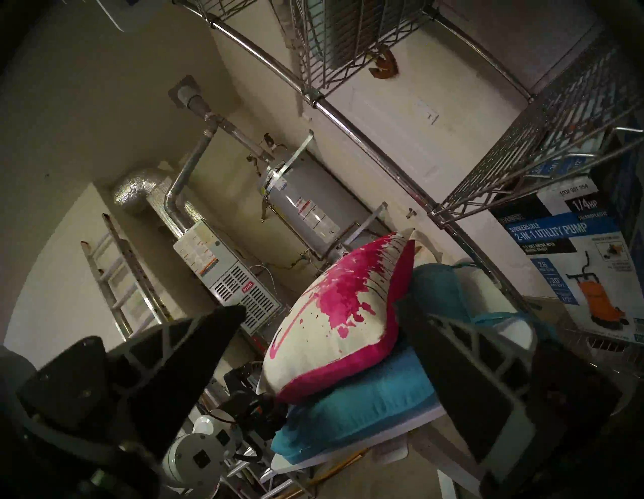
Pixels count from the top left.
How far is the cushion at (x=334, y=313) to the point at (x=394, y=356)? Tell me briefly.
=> Going straight from the cushion at (x=334, y=313) to the point at (x=394, y=356) covers 0.131 metres.
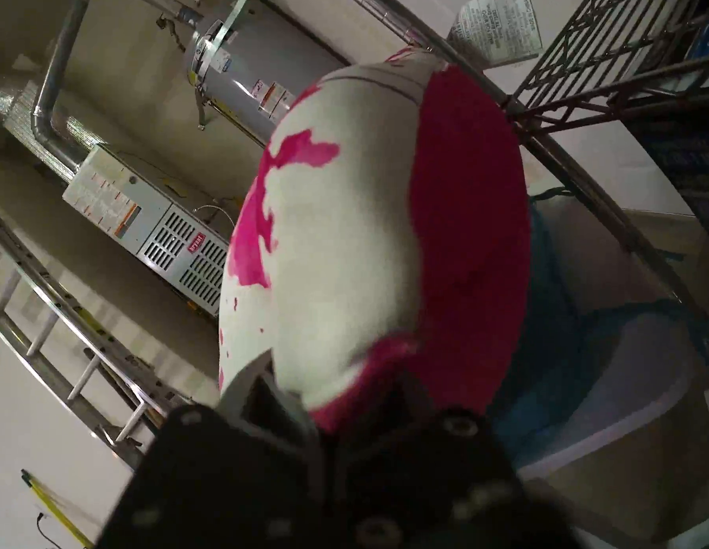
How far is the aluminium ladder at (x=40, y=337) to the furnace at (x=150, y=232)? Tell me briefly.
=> Going straight from the aluminium ladder at (x=40, y=337) to the furnace at (x=150, y=232) covers 0.744 metres.
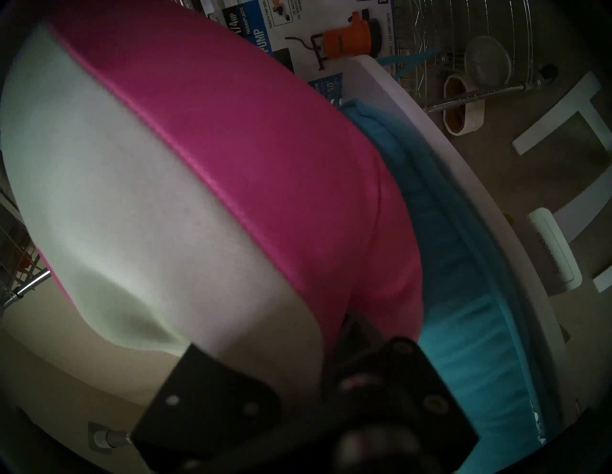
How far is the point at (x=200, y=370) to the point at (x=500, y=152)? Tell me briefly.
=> Going straight from the point at (x=200, y=370) to the point at (x=500, y=152) covers 1.191 metres.
